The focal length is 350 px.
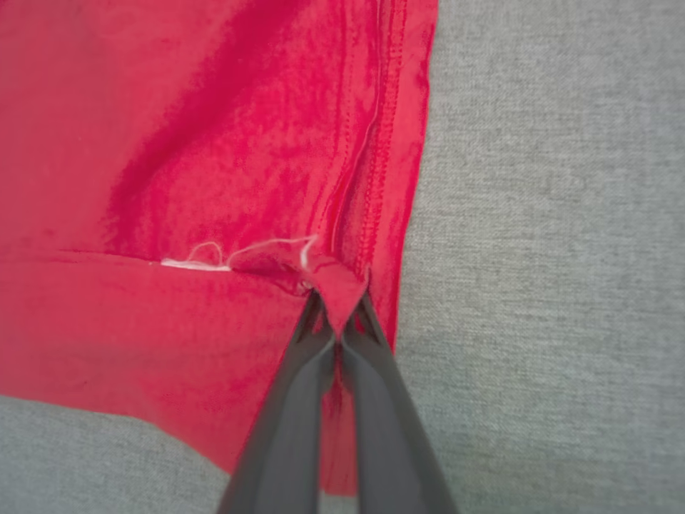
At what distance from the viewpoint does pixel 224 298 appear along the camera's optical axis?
12.7 cm

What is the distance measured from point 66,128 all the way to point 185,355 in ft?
0.395

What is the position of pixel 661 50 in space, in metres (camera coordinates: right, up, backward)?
(0.101, 0.066, -0.111)

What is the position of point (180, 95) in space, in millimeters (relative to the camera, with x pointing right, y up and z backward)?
(-65, 65, -135)

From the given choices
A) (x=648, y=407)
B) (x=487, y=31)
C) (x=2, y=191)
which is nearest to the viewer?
(x=648, y=407)

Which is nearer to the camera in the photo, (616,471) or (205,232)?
(616,471)

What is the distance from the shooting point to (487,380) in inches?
4.29

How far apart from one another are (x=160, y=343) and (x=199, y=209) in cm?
5.3

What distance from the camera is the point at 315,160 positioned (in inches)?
4.93

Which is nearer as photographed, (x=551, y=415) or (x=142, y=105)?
(x=551, y=415)

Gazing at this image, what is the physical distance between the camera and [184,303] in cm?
12.9

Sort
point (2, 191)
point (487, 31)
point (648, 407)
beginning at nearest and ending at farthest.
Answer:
point (648, 407)
point (487, 31)
point (2, 191)

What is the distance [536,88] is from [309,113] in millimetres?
76

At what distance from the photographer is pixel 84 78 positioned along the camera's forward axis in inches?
5.97

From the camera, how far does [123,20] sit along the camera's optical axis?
14.8 centimetres

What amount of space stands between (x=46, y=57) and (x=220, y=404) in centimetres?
18.7

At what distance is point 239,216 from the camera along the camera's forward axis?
129 millimetres

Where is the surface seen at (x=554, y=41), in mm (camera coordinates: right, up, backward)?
(70, 72, -118)

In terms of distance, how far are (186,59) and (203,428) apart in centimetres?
14.5

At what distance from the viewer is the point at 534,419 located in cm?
10.6

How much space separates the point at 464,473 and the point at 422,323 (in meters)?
0.047

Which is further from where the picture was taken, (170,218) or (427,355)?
(170,218)

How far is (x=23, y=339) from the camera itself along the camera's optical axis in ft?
0.466
